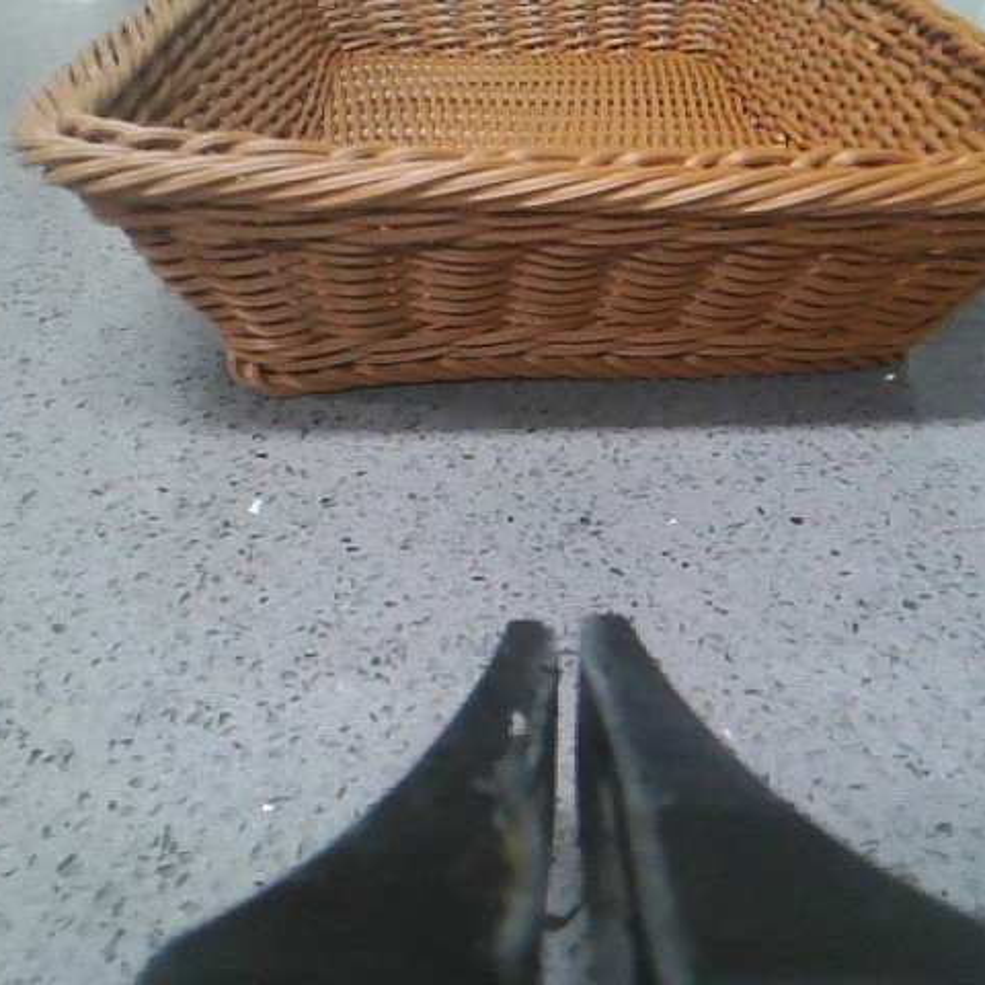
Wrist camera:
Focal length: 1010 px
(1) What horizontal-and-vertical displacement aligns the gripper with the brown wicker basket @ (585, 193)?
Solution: 0.006 m right; 0.050 m up
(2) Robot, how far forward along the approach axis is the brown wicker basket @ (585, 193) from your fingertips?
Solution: 0.099 m
